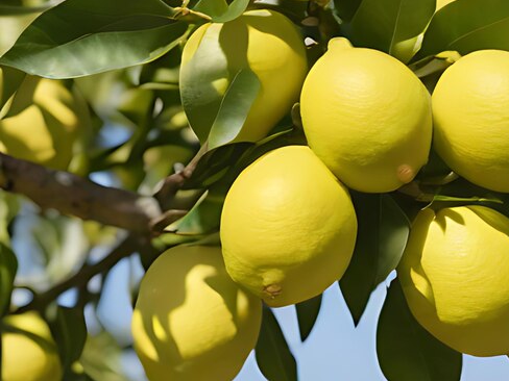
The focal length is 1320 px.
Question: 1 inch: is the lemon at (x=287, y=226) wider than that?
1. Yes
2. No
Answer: 1

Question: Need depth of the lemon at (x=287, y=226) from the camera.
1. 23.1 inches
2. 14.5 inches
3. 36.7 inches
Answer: 1

